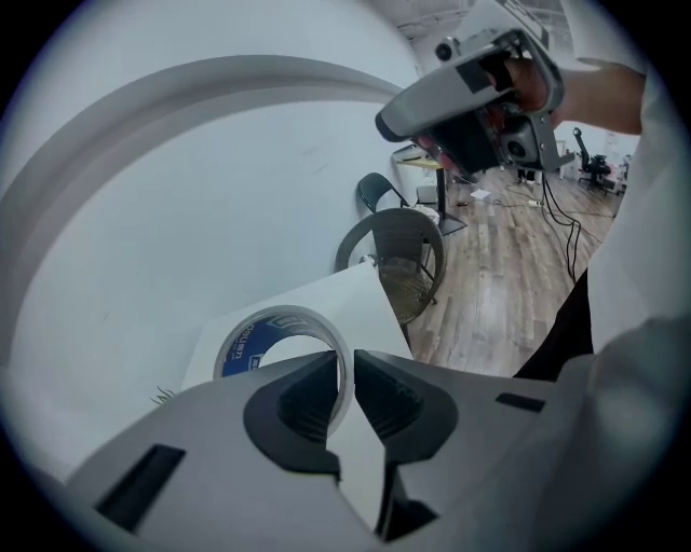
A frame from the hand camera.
* **depth reading for the roll near column 243, row 348 (cm):** 11.1
* **farther from camera (the spot at pixel column 351, row 272 vs the spot at pixel column 455, row 274):** spot at pixel column 455, row 274
* **lens-to-spot at pixel column 232, row 206 distance (cm):** 45.9
* **the spot at pixel column 259, row 222 depth (from camera) (cm):** 54.7
* **the spot at pixel column 361, row 169 distance from viewpoint (cm):** 95.1
* **the roll near column 243, row 348 to the spot at pixel column 259, row 222 dist (cm):** 55.4
